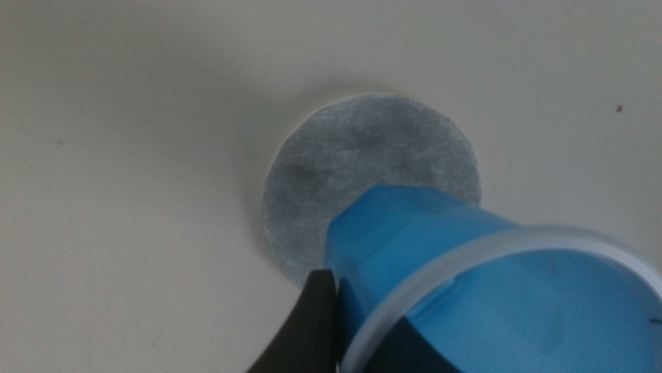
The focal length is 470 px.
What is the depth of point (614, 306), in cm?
19.3
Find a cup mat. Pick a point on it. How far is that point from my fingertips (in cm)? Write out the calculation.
Where the fingertips would meet: at (346, 309), depth ~ 11.9 cm
Cup mat: at (351, 155), depth ~ 18.0 cm
Forward = object depth - fingertip depth = 18.0 - 11.9 = 6.1 cm
Right of the fingertips ~ 0.4 cm
Down from the fingertips ~ -4.3 cm
Total distance = sqrt(forward**2 + right**2 + down**2) = sqrt(6.1**2 + 0.4**2 + (-4.3)**2) = 7.5 cm
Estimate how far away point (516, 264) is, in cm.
18.1
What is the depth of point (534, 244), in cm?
19.8
